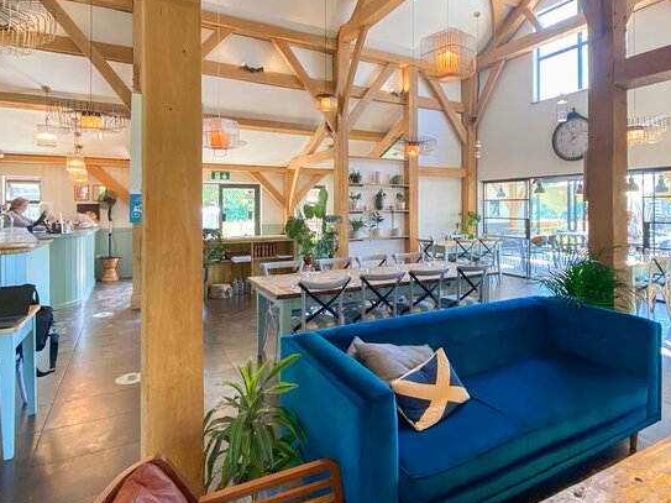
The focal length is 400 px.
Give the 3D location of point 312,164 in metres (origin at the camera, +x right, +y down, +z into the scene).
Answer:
(-0.53, -2.17, 9.62)

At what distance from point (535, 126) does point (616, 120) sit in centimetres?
566

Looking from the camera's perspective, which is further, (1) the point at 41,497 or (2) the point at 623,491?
(1) the point at 41,497

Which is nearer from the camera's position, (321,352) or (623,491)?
(623,491)

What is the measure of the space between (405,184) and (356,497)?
709cm

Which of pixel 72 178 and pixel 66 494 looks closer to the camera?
pixel 66 494

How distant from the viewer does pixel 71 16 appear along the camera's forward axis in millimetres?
5623

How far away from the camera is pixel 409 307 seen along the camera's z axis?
4114mm

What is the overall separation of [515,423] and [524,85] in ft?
26.0

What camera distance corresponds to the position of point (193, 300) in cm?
174

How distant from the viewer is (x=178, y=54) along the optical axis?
1600 millimetres

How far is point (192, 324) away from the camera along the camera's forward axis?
68.7 inches

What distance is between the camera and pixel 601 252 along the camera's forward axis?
108 inches

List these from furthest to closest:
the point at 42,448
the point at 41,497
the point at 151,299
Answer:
the point at 42,448 > the point at 41,497 > the point at 151,299

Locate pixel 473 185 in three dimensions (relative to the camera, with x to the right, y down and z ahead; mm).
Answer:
(3314, -1588, 9025)

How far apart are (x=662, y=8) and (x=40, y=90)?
403 inches

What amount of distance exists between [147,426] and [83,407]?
1992 mm

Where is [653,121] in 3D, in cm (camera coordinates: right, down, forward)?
(444, -181, 498)

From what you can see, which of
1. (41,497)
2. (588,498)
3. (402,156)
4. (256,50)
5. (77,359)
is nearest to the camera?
(588,498)

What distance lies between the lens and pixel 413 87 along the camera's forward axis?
7661mm

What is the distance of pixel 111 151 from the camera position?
30.2 feet

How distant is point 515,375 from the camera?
248cm

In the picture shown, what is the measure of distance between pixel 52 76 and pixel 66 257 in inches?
118
